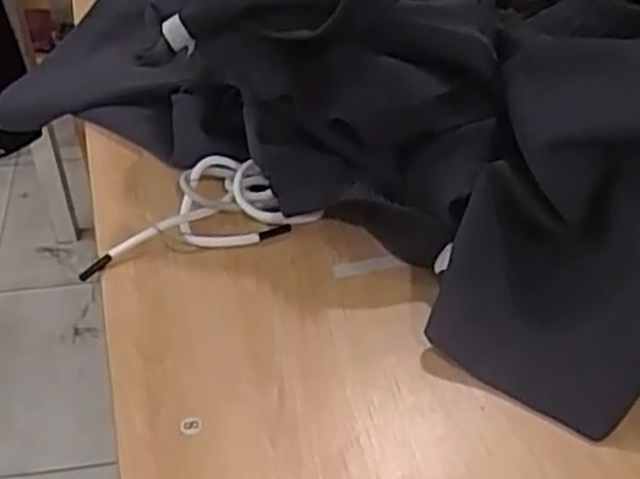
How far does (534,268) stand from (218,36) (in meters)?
0.233

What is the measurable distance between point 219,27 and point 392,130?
121 mm

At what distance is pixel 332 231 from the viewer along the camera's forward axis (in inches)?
21.10

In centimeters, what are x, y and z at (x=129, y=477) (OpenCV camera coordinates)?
(-9.7, 12.1, 40.8)

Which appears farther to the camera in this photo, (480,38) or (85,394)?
(85,394)

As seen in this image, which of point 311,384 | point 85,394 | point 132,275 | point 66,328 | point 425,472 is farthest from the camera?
point 66,328

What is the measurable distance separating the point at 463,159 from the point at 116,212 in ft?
0.783

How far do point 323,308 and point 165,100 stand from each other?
0.712 ft

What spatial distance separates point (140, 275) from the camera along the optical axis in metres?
0.509

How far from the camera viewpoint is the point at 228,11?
1.546 feet

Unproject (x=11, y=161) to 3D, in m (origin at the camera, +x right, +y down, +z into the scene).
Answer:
(-0.678, -0.171, 1.754)

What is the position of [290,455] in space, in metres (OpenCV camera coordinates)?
(-0.015, 0.112, 0.414)

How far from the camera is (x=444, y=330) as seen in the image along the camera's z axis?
17.96 inches

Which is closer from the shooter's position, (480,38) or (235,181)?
(480,38)

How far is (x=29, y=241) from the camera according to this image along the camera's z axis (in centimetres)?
163.3

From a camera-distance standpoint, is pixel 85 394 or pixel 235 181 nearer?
pixel 235 181

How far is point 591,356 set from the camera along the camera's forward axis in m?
0.422

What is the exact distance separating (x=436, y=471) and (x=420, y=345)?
7.9 cm

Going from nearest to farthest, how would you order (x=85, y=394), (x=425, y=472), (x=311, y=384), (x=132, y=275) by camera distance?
(x=425, y=472) < (x=311, y=384) < (x=132, y=275) < (x=85, y=394)

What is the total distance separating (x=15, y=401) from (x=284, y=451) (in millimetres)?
1044

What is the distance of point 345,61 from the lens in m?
0.478

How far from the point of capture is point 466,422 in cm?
42.8

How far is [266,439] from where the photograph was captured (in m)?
0.419
